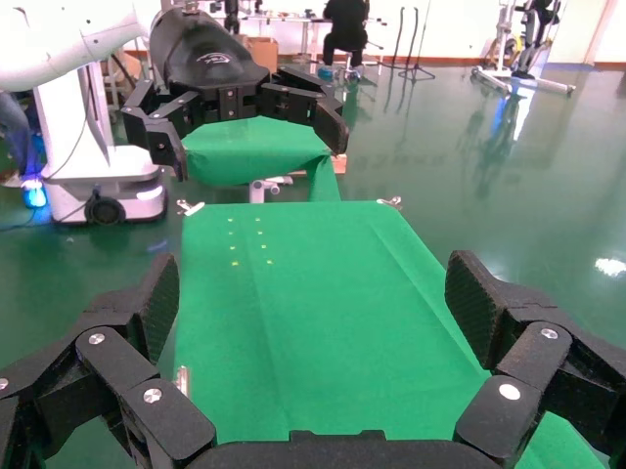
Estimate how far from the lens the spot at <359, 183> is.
252 centimeters

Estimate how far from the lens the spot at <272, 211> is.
109 centimeters

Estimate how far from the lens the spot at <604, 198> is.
245 centimeters

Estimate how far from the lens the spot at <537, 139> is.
318 centimeters

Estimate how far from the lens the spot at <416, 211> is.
226 centimeters

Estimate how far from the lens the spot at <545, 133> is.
328 centimeters

